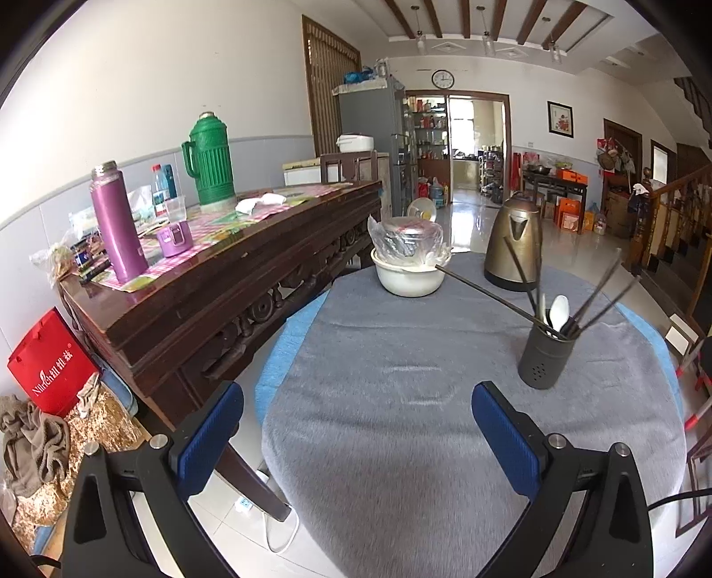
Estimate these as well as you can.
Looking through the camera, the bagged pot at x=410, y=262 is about 54.3 centimeters away.
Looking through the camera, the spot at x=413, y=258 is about 53.8 centimeters away.
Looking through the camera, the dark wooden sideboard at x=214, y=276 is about 36.6 centimeters away.
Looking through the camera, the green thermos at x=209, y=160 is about 64.1 centimeters away.
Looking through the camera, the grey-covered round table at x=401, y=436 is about 31.1 centimeters away.
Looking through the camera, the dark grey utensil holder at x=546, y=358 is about 31.0 centimeters away.
